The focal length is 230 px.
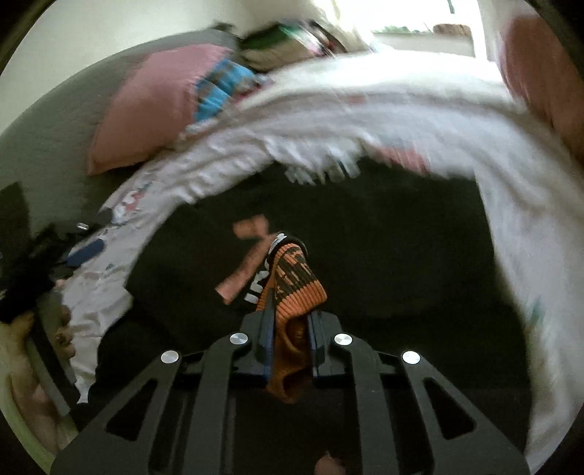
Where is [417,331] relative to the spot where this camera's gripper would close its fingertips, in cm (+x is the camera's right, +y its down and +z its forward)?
(8.9, 2.9, 0.3)

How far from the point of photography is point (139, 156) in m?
0.574

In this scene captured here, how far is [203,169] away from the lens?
421mm

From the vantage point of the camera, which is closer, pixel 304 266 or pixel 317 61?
pixel 304 266

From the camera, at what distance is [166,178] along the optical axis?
0.468 meters

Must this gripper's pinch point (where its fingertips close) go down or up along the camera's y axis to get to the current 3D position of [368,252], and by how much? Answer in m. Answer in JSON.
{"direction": "up", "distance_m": 0.025}

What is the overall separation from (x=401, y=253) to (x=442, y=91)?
533 millimetres

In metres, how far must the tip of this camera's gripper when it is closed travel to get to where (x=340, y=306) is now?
0.054

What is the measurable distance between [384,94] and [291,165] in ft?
1.125

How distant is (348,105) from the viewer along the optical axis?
1.396 feet

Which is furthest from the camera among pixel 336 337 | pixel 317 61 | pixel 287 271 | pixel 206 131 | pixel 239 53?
pixel 239 53

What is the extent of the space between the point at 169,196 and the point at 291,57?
5.012 ft

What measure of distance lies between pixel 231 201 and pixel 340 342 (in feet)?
0.874

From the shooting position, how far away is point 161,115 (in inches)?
20.08

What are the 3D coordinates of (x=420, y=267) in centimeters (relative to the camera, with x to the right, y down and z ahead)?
(10.8, 2.3, 16.3)

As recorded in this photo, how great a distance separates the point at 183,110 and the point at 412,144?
0.607 m

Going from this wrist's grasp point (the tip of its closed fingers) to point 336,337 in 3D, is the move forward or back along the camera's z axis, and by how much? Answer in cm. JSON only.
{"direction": "back", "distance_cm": 5.0}

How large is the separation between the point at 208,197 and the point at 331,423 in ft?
1.091

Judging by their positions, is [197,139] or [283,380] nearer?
[283,380]

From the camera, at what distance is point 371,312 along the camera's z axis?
0.504ft

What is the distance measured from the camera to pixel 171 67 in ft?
1.787

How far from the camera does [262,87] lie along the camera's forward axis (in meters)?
0.874

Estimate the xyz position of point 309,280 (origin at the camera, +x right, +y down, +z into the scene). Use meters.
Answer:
(0.010, 0.020, 0.113)

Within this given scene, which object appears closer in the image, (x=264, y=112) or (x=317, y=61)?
(x=264, y=112)

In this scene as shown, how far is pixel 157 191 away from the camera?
44.4cm

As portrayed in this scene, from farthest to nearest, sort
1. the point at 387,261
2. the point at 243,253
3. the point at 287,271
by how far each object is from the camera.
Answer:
the point at 243,253 > the point at 387,261 > the point at 287,271

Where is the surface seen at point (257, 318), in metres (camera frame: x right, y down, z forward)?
(-0.014, 0.034, 0.093)
